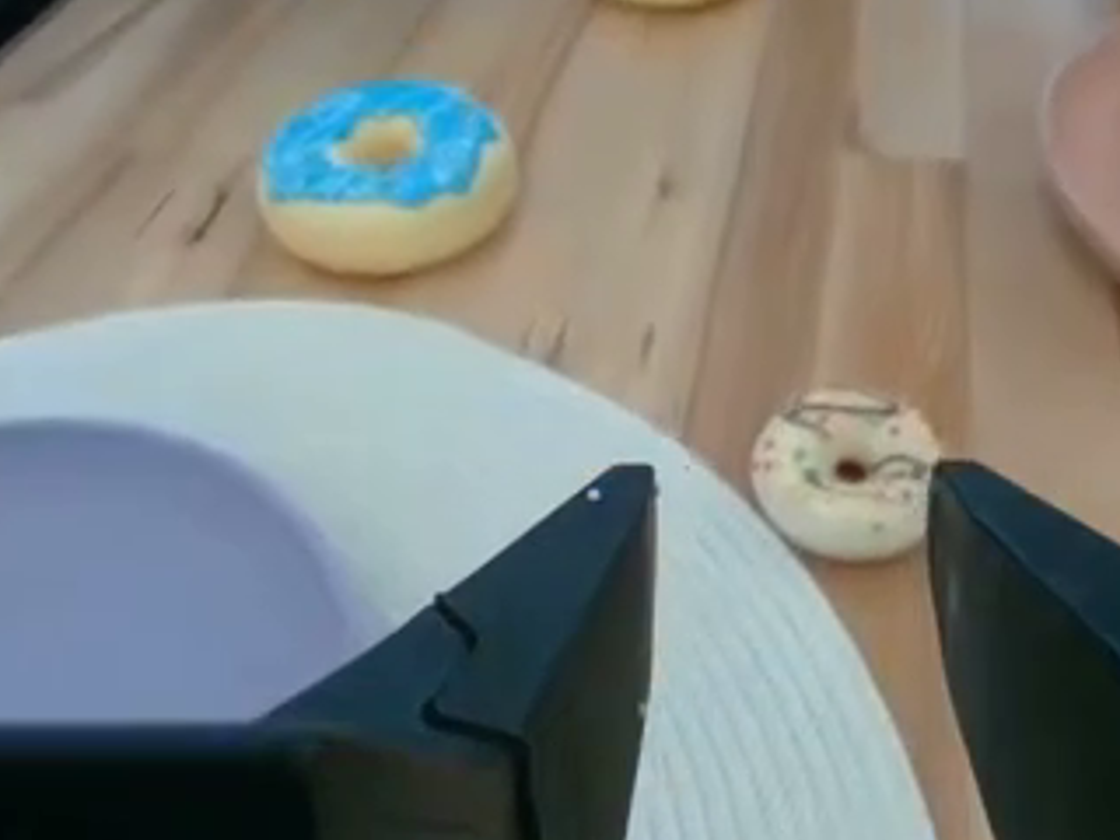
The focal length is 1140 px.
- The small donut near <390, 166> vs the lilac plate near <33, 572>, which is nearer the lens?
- the lilac plate
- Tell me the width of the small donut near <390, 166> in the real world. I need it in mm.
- about 78 millimeters
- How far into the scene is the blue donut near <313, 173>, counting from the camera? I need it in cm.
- about 34.7 centimeters
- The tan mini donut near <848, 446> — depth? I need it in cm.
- about 27.6 centimeters
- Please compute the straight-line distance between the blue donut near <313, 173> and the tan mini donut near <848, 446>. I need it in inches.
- about 7.3 inches
